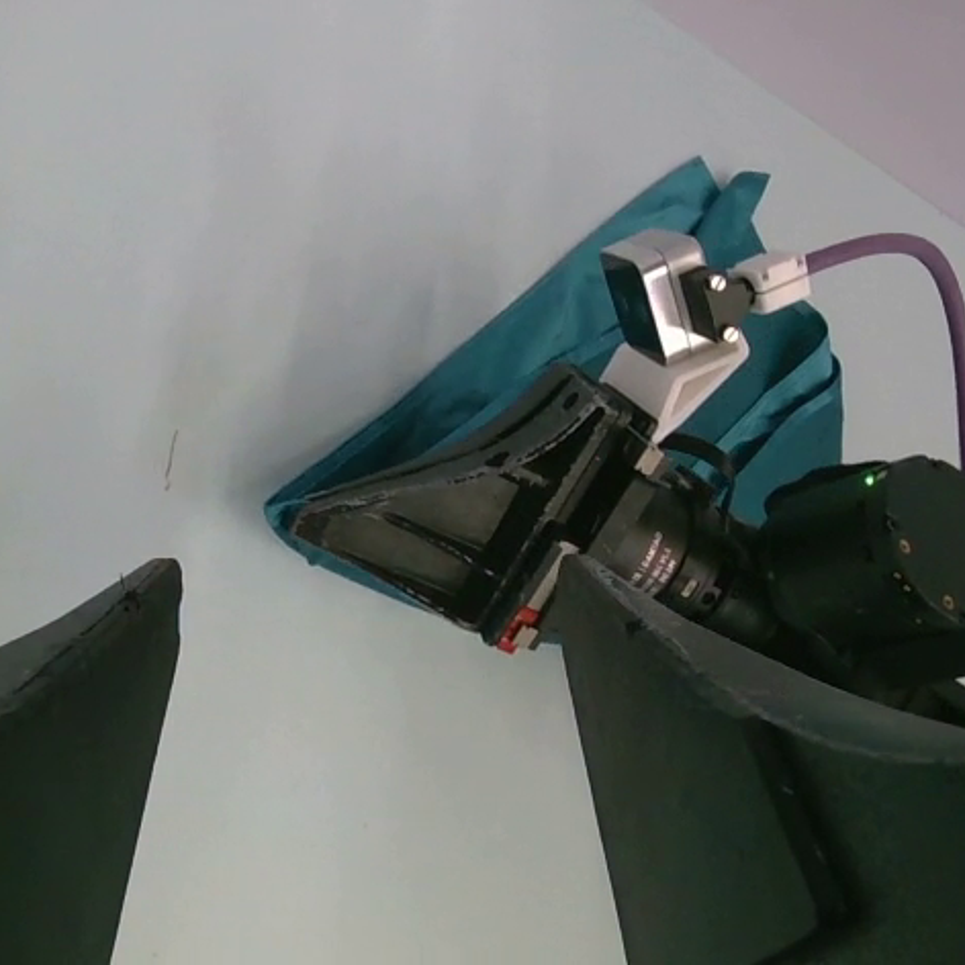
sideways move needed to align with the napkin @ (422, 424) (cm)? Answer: right by 2.6
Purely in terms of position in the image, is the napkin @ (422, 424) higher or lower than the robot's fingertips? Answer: higher
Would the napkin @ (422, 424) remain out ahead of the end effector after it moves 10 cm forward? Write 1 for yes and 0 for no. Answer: 1
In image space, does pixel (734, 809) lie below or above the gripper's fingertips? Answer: below
